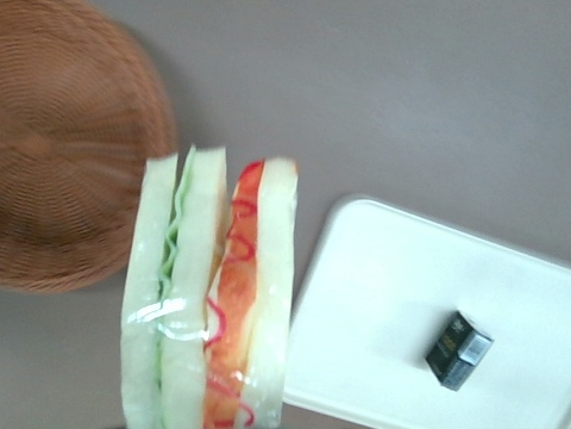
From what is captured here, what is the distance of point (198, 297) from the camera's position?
125 millimetres

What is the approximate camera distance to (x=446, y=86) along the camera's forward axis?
48.5cm

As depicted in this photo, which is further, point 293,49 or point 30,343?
point 30,343

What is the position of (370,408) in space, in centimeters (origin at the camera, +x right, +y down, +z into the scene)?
(10.3, 23.5, 55.9)

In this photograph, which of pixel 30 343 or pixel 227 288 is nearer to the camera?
pixel 227 288

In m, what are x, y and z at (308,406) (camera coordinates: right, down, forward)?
(0.028, 0.234, 0.556)

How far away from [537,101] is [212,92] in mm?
337

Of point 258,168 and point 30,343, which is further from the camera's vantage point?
point 30,343

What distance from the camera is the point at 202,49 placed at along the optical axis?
1.531ft

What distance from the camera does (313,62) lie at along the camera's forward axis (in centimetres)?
47.4

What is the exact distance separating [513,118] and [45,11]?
1.546 ft

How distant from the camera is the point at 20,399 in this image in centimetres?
53.9

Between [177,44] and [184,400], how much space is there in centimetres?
42.0

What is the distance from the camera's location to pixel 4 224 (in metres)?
0.47

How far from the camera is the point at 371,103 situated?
485 millimetres

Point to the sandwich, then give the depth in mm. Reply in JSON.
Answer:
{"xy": [209, 328], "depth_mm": 121}

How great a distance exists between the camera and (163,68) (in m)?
0.47

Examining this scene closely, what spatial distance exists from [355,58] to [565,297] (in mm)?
362
